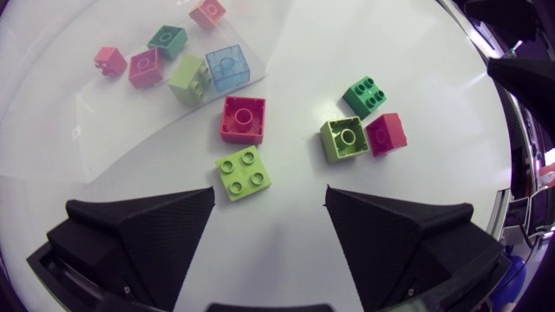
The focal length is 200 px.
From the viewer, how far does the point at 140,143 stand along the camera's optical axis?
153 millimetres

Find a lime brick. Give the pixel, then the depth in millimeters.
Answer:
(243,172), 137 millimeters

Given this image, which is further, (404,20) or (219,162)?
(404,20)

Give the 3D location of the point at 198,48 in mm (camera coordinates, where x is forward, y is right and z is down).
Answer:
(99, -41, -53)

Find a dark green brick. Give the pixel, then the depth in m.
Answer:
[368,95], 0.167 m

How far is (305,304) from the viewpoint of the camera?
0.408ft

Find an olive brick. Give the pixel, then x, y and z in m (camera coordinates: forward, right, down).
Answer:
(344, 139), at (0.158, 0.064, -0.002)

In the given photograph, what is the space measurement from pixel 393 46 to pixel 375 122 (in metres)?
0.162

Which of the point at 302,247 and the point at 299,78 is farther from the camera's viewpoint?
the point at 299,78

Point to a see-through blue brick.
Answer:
(229,67)

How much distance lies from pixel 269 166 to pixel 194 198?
0.272ft

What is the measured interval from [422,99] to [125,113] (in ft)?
1.047

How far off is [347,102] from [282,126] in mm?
72

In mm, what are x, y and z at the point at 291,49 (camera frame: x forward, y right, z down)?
(197, 25, -100)

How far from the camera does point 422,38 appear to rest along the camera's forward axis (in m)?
0.251

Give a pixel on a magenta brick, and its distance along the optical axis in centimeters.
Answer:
(387, 134), 14.7 centimeters

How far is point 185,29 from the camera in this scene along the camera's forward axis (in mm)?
79

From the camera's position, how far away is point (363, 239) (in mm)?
64

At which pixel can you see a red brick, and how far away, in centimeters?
[243,120], 15.5 centimeters

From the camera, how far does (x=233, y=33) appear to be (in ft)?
0.342

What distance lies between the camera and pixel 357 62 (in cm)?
20.2

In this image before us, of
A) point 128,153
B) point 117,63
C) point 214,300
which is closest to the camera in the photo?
point 117,63

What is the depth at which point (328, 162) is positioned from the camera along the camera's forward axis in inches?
6.45
